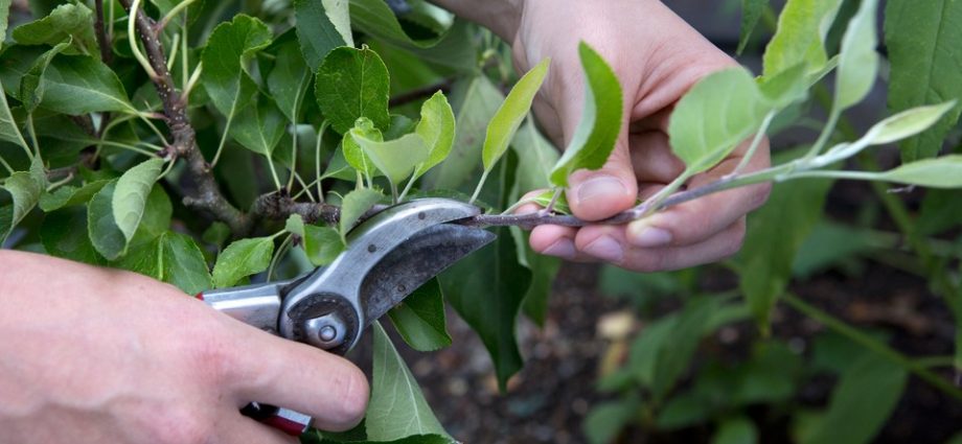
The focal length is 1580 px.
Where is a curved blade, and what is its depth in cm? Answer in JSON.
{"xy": [416, 265], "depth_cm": 63.6}
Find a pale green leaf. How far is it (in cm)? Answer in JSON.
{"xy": [593, 119], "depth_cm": 55.1}
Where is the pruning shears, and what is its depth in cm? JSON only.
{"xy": [354, 284], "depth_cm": 62.4}
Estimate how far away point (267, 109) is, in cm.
69.5
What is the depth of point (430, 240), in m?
0.627
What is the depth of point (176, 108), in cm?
66.5
